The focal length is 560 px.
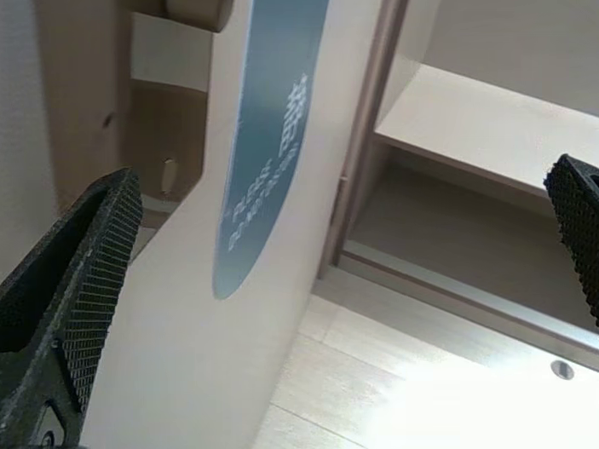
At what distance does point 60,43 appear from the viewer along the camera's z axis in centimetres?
15.7

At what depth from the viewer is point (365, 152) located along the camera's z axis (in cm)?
119.7

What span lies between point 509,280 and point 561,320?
0.516 ft

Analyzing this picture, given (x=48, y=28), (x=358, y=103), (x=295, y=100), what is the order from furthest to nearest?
1. (x=358, y=103)
2. (x=295, y=100)
3. (x=48, y=28)

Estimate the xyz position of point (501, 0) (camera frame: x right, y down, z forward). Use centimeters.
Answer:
(50.0, -55.4, 135.4)

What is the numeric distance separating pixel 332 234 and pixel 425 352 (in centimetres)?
33.6

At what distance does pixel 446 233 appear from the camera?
1.54m

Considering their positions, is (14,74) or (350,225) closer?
(14,74)

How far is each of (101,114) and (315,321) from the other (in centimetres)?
113.5

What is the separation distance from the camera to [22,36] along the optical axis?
0.505ft

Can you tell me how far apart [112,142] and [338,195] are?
103.4 centimetres

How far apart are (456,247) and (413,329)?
1.033 feet

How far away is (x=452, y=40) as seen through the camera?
4.719 ft

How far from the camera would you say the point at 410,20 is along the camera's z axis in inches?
41.72

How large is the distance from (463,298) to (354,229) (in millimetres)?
317

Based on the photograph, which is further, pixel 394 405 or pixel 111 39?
pixel 394 405

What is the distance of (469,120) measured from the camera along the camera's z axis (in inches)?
51.17

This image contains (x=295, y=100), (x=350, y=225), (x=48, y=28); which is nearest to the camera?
(x=48, y=28)

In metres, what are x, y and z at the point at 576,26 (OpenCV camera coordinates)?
(0.675, -0.482, 1.336)

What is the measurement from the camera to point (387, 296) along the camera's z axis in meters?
1.36

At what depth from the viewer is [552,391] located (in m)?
1.26

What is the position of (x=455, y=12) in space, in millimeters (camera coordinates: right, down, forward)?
(398, -542, 1399)
